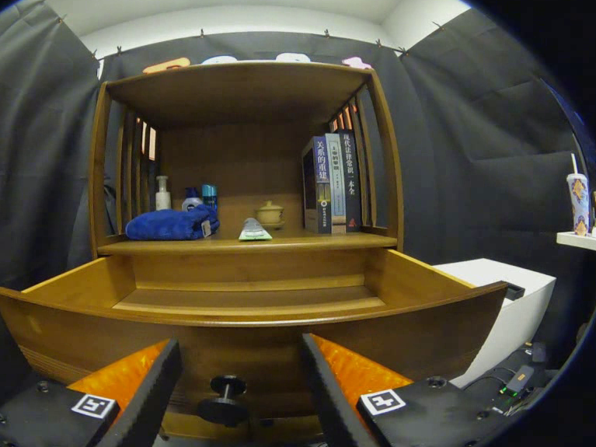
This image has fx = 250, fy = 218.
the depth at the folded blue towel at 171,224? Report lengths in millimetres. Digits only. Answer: 481
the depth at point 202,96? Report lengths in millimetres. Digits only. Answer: 492
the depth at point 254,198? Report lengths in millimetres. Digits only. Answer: 794
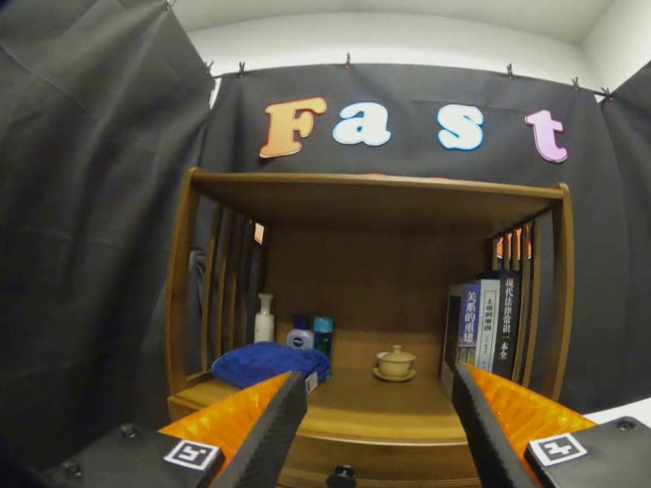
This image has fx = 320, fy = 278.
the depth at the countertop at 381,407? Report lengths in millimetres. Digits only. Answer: 519
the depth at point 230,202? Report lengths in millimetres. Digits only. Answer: 661
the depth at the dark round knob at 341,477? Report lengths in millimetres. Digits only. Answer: 353
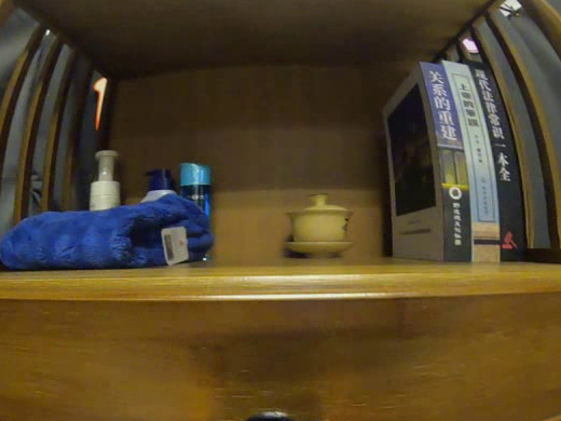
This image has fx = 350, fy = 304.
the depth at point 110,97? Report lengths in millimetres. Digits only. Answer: 598
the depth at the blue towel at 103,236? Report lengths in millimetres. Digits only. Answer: 255
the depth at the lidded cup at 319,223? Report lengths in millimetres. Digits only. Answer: 468
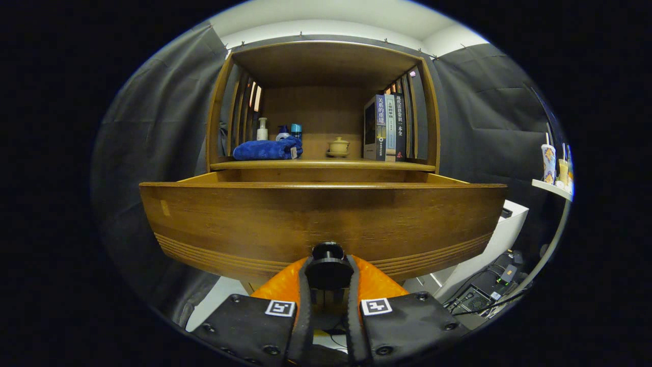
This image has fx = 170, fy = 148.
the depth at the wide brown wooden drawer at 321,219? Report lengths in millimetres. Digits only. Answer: 147
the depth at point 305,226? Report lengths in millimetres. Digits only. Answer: 148
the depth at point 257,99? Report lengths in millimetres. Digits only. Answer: 599
